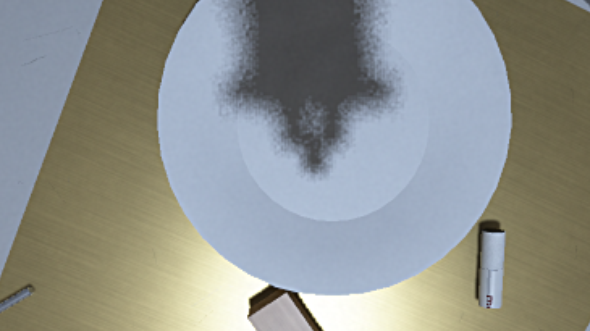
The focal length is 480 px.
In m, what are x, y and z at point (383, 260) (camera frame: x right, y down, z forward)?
(0.055, 0.060, 0.293)

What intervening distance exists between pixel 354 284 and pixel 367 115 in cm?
10.5

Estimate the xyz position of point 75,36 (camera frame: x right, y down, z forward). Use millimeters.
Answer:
(-133, -77, 299)

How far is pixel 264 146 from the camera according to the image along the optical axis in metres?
0.299

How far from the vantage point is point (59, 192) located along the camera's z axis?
0.301 meters

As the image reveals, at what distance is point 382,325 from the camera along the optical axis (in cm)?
31.1

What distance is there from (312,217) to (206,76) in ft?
0.351

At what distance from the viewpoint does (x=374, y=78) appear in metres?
0.298

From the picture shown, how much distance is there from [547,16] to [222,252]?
246 millimetres

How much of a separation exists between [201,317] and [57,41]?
19.3cm

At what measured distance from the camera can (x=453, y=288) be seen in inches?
12.23

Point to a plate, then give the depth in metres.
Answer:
[333,115], 0.299 metres

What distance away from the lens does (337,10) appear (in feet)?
0.960

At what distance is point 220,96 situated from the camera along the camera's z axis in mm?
292

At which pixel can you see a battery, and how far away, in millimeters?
(492, 268), 296 millimeters

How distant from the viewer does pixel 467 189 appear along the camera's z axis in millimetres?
292
